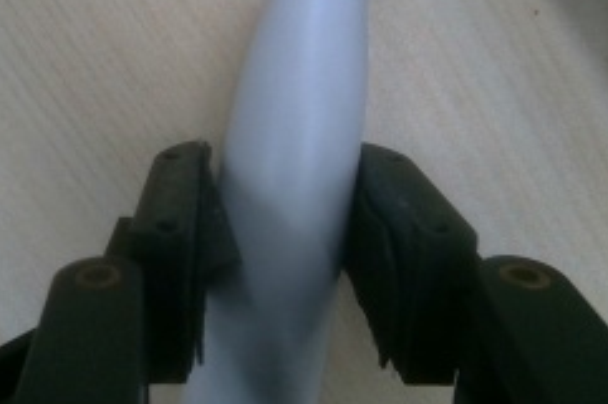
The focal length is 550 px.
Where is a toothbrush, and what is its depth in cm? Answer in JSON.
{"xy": [291, 152], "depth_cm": 8.2}
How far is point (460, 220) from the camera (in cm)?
7.4
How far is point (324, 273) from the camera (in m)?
0.086
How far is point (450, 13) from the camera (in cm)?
11.1
